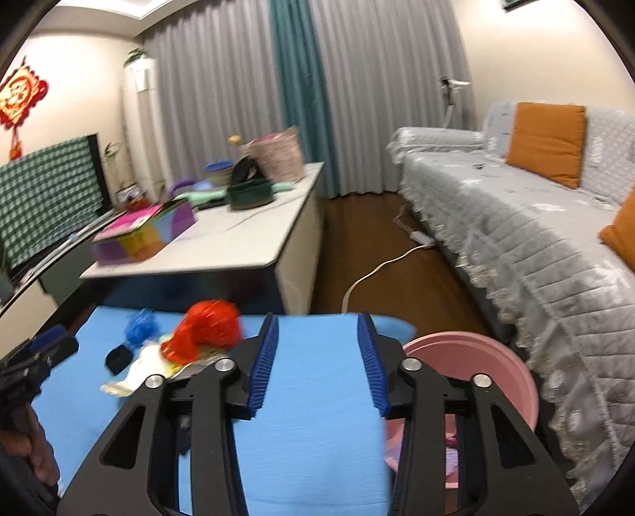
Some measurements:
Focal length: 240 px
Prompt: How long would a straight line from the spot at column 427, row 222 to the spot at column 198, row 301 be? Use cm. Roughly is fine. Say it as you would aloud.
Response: One hundred five centimetres

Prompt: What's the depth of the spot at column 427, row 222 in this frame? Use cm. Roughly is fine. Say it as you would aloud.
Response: One hundred eight centimetres

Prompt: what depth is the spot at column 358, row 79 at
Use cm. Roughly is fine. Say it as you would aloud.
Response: One hundred sixty centimetres

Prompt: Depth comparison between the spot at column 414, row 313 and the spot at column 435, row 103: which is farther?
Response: The spot at column 435, row 103

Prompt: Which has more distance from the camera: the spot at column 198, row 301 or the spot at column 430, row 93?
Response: The spot at column 430, row 93

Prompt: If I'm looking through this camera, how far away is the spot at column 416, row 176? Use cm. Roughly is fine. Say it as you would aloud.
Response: One hundred seventeen centimetres

